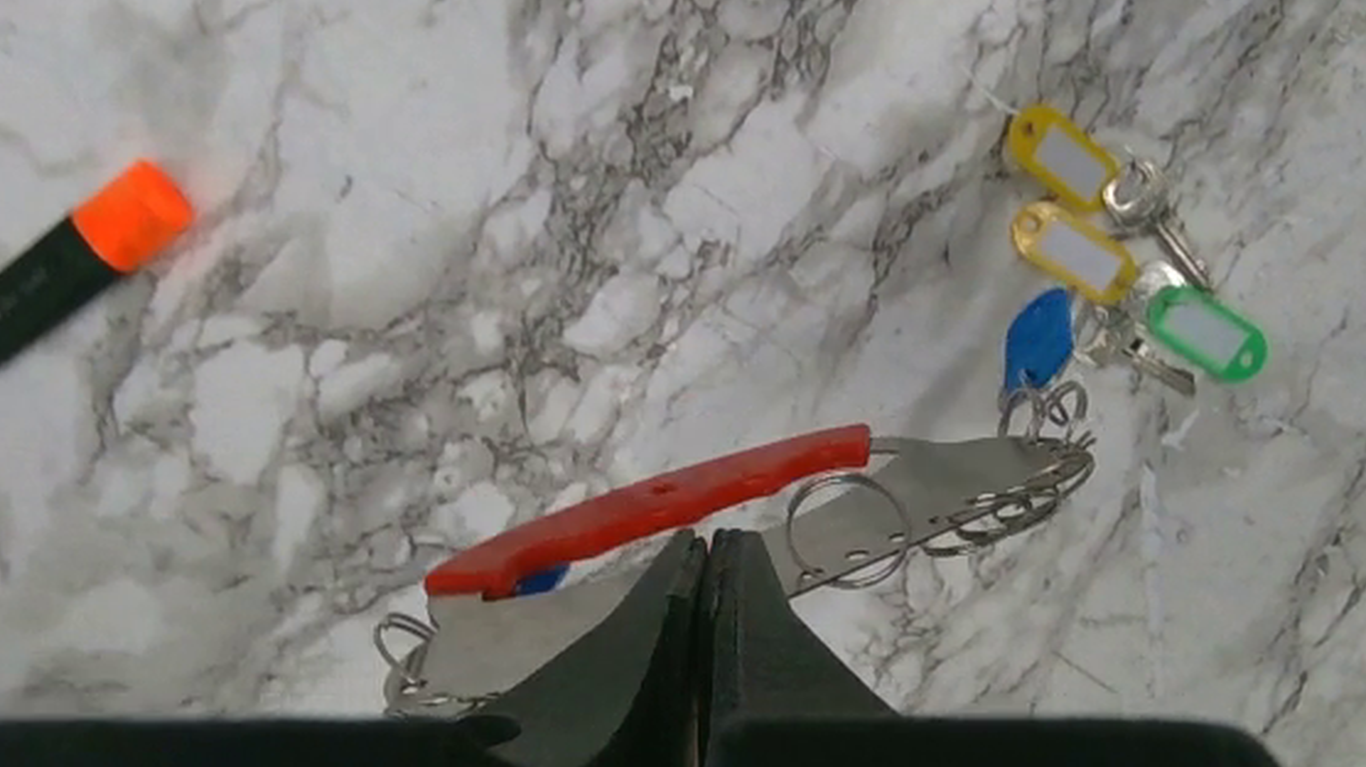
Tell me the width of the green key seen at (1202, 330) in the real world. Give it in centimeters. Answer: Close to 2 centimeters.
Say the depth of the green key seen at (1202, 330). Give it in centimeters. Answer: The camera is 35 centimeters from the green key seen at (1202, 330).
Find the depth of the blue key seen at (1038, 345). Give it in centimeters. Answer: Approximately 35 centimeters.
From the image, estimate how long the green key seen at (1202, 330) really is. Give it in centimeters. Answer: 5 centimeters, roughly.
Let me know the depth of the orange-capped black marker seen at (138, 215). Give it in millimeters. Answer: About 338 millimeters.
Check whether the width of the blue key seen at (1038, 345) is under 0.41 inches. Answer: No.
